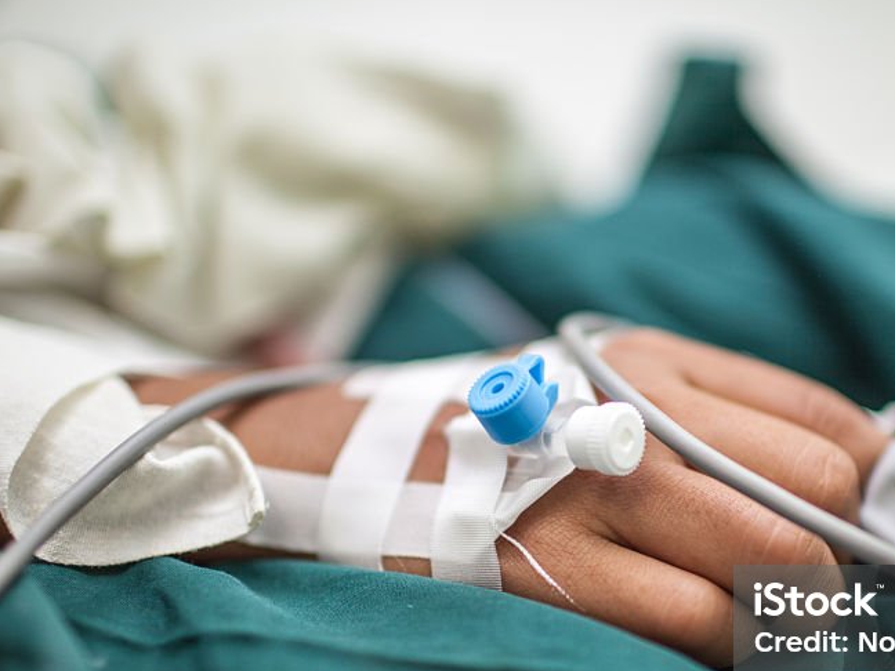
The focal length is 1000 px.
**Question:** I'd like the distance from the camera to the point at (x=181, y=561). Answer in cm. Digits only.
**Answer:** 20.7

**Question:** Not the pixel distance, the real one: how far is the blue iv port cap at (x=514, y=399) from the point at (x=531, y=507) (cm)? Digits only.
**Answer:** 2.9

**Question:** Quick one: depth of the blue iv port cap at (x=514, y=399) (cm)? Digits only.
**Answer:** 18.2

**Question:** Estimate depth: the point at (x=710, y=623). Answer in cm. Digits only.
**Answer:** 19.2

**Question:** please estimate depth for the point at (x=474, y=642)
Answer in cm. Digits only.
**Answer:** 18.3

